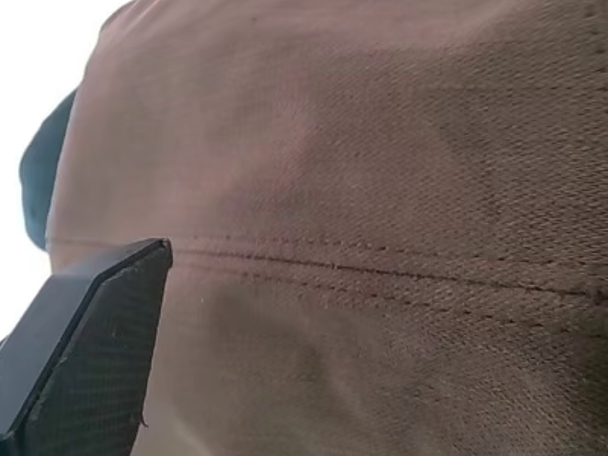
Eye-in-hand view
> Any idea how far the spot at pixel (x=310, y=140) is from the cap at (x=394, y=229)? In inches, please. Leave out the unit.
1.0
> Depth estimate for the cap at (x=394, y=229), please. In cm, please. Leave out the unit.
9.3
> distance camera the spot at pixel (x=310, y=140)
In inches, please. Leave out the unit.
4.3
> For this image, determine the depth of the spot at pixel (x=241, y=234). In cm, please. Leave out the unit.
11.9
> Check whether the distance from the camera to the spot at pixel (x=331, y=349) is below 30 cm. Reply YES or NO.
YES
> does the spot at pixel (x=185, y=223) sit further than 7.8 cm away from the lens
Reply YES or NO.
YES
